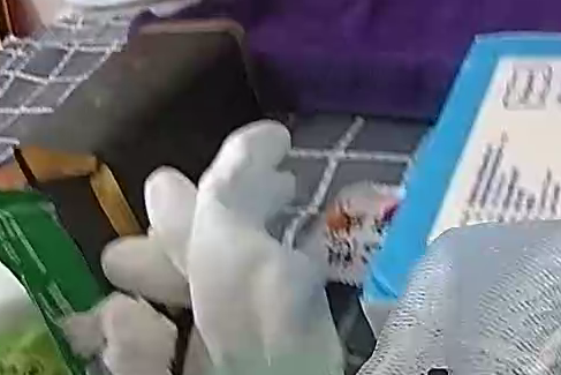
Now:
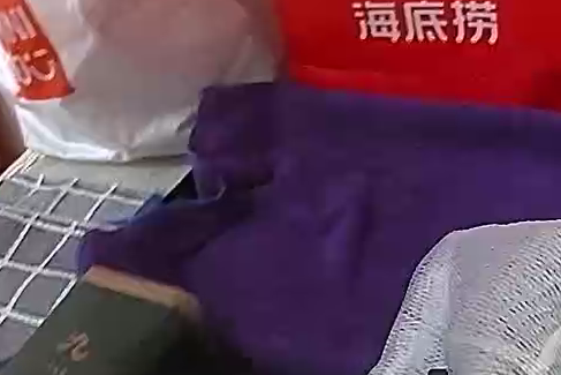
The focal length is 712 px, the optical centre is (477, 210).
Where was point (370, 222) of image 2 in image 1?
[381, 5]
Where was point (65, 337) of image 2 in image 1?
[127, 63]
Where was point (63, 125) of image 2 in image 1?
out of view
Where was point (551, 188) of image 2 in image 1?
out of view
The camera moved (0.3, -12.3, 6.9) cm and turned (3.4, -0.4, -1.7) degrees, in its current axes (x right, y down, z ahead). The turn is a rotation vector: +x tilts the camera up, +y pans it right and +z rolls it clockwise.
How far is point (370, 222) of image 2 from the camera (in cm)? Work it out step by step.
Match in image 1: (381, 5)
Lens distortion: too large to triangulate
Depth by eye ≈ 41.7 cm
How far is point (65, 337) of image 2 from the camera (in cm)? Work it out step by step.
Match in image 1: (127, 63)
Lens distortion: too large to triangulate
Depth by eye ≈ 28.2 cm
